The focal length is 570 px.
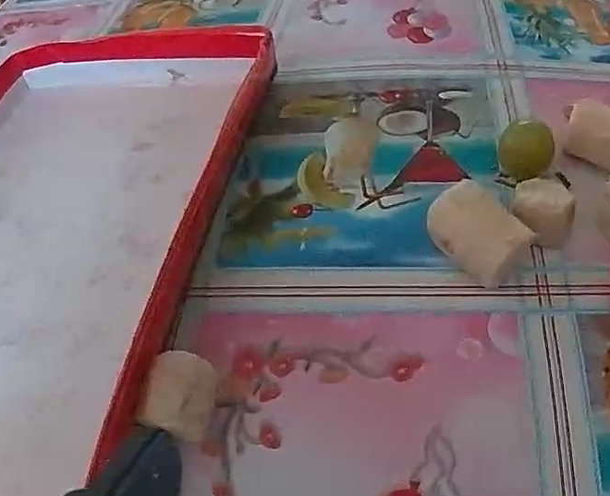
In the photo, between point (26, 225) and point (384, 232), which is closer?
point (384, 232)

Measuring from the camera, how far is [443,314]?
20.2 centimetres

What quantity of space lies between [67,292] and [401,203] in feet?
0.495

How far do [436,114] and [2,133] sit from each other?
0.268 meters

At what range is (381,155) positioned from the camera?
0.259 meters

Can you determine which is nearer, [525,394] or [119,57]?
[525,394]

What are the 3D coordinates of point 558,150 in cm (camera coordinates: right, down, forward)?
(11.7, -4.7, 24.4)

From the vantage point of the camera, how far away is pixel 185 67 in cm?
31.9

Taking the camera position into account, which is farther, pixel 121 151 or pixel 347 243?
pixel 121 151

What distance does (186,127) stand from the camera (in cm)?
29.1

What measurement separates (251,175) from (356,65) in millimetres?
97

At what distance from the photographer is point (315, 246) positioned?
231 mm

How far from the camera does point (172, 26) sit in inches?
14.77

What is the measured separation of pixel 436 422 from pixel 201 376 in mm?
79

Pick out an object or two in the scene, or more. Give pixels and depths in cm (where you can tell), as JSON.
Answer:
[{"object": "red-rimmed tray", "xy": [199, 184]}, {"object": "green grape-like fruit", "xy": [524, 147], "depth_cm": 22.5}]

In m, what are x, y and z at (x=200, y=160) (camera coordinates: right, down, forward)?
(-0.052, -0.042, 0.271)

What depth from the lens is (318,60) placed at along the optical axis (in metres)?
0.317

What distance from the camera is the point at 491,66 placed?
0.955 feet
